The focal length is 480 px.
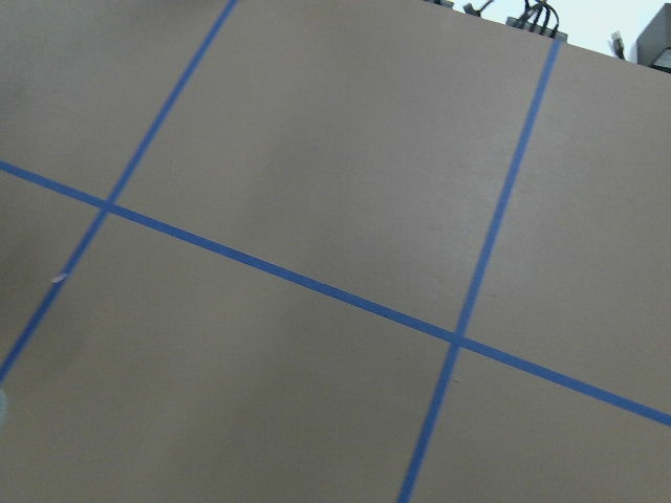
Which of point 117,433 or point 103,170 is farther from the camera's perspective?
point 103,170

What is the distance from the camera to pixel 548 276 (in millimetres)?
498

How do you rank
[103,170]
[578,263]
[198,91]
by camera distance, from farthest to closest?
[198,91], [103,170], [578,263]

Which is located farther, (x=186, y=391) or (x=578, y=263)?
(x=578, y=263)

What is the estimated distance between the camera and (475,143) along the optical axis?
551 mm

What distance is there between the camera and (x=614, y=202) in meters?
0.526

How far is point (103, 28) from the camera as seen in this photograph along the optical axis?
606mm

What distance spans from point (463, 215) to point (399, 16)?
0.921 feet

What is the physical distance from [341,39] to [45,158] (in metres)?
0.372

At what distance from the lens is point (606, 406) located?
0.455 meters

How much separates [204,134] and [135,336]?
0.235 meters

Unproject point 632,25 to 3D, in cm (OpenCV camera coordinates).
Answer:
(44.8, -34.0, 73.0)

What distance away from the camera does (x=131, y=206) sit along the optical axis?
1.714 feet

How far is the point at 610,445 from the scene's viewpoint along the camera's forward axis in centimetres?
44.3

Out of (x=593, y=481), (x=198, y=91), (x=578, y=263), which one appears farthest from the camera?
(x=198, y=91)

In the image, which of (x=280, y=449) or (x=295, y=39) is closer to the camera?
(x=280, y=449)

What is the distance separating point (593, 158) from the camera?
544 mm

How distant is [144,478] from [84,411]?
85mm

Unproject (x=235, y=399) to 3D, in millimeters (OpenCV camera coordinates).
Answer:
(-95, 141, 456)

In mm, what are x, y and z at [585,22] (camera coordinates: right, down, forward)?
(376, -344, 730)

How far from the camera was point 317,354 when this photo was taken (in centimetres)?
47.0

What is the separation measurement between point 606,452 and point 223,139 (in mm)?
499

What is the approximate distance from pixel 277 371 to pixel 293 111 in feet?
0.968
